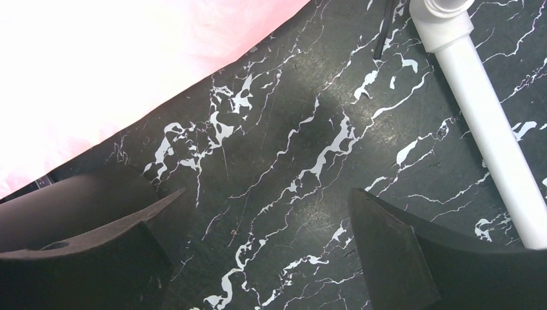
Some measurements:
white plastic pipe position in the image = x=484, y=110
